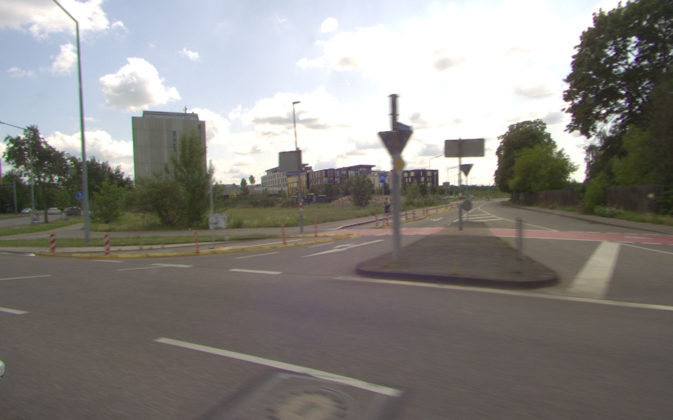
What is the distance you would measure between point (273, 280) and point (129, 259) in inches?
250

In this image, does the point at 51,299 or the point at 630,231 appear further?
the point at 630,231

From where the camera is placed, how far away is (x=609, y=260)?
950 centimetres

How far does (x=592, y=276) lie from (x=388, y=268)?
4084 mm

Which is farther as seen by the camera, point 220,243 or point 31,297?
point 220,243

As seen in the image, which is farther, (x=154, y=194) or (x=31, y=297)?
(x=154, y=194)

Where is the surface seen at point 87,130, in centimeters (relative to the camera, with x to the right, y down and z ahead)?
(-1121, -347, 1770)

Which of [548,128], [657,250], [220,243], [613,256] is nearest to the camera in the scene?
[613,256]

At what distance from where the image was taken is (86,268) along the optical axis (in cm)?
1019

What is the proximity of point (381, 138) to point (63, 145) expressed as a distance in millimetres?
48034

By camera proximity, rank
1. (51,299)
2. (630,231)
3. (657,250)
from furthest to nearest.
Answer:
1. (630,231)
2. (657,250)
3. (51,299)

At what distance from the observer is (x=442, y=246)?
1136 cm

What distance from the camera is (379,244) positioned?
1375 centimetres

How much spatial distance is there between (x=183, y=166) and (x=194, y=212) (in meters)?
3.11

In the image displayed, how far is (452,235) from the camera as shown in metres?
15.7

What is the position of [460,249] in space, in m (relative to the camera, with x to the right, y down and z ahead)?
(3.49, 1.06, 10.76)

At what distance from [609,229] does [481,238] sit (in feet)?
32.4

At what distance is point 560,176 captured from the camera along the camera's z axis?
2152 inches

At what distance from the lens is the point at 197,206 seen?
25.6 m

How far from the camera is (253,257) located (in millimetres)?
11454

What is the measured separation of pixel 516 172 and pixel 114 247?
5304 centimetres

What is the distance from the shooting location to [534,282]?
659cm

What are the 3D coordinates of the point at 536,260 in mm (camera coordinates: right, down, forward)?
(4972, 1224, 9452)
